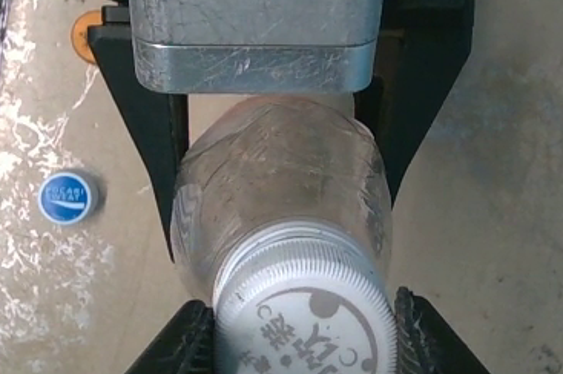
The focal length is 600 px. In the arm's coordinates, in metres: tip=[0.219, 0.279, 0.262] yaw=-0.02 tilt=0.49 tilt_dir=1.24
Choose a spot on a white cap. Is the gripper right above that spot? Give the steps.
White cap: pixel (304, 348)
Spot straight below the gripper: (305, 328)
Offset right in the picture: about 0.000 m
Offset up in the picture: about -0.003 m
Picture right, in the arm's axes = (cos(yaw), sin(yaw)) = (cos(-0.02), sin(-0.02)) = (1.000, -0.020)
Picture up, in the arm's axes = (-sin(yaw), cos(yaw)) = (0.020, 1.000)
Move = offset right * picture right + offset up * picture up = 0.000 * (1.000, -0.020) + (-0.003) * (0.020, 1.000) = (0.000, -0.003) m
New position = tip + move = (0.219, 0.279) + (0.000, -0.003) = (0.219, 0.276) m
Distance to move = sqrt(0.000^2 + (-0.003)^2) = 0.003 m
Lined up (within 0.02 m)? 0.003 < 0.02, so yes
